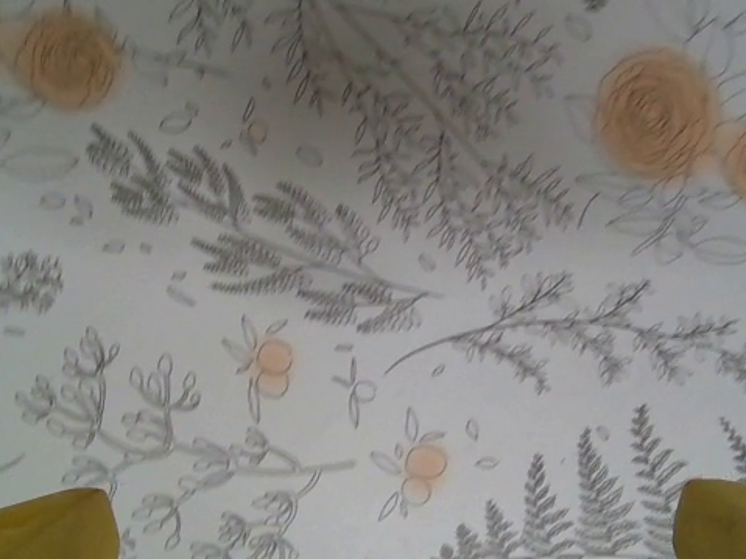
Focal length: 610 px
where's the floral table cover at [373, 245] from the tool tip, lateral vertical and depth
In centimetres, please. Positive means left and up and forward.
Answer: [+0.5, +0.3, +10.2]
